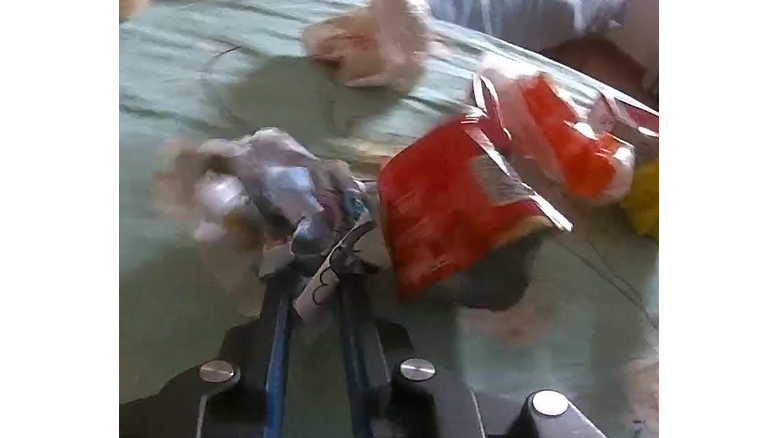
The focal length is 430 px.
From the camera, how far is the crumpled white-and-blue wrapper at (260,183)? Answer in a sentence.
The image puts the crumpled white-and-blue wrapper at (260,183) at a depth of 12.7 cm.
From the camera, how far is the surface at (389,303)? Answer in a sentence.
The range from the camera to the surface at (389,303) is 15.5 cm.
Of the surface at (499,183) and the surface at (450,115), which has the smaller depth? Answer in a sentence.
In the depth comparison of the surface at (499,183) and the surface at (450,115), the closer one is the surface at (499,183).
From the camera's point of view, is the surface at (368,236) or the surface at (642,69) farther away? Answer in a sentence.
When the surface at (642,69) and the surface at (368,236) are compared by camera distance, the farther is the surface at (642,69).
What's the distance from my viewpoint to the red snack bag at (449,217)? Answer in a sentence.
The red snack bag at (449,217) appears at a camera distance of 12.1 cm.
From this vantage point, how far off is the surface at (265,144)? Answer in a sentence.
As far as I can tell, the surface at (265,144) is 13.4 cm from the camera.
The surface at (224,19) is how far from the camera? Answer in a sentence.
From the viewpoint of this photo, the surface at (224,19) is 24.3 cm away.
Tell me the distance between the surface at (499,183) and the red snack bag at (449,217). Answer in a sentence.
Measured in 3D, the distance from the surface at (499,183) to the red snack bag at (449,217) is 1.7 cm.
